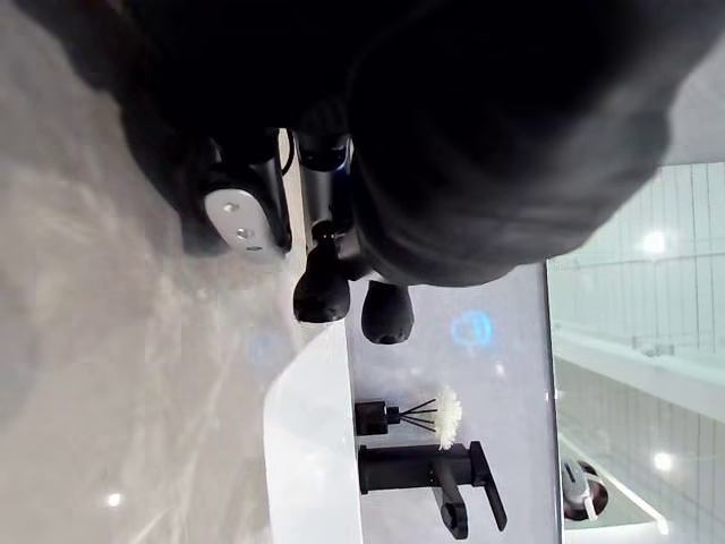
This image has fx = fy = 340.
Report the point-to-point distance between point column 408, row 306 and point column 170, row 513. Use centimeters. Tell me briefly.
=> Roughly 8.5 cm in a straight line.
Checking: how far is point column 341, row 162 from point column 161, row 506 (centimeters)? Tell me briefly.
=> Around 10.3 cm.
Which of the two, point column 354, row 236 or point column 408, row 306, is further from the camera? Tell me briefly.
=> Point column 408, row 306 sits farther back.
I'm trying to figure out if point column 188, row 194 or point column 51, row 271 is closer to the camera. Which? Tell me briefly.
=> Going with point column 51, row 271.
